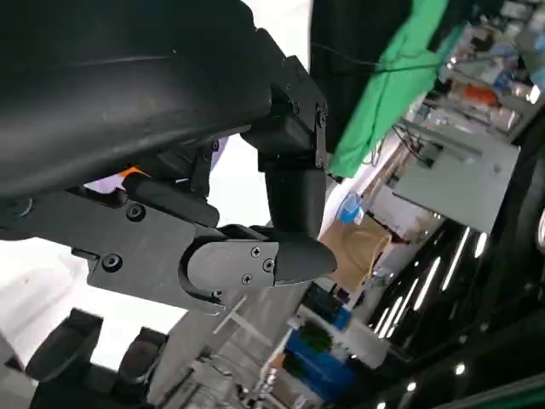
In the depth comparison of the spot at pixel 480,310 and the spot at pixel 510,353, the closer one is the spot at pixel 510,353.
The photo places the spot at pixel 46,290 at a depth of 0.3 metres.
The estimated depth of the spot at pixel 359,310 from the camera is 6.4 metres.
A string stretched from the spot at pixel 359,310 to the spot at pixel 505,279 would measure 2.8 metres.
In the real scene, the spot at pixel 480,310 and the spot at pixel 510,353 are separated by 0.8 metres, point to point.
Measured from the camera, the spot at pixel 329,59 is 0.8 metres away.
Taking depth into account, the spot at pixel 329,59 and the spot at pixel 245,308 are 3.6 metres apart.
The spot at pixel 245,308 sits 3.9 metres from the camera.
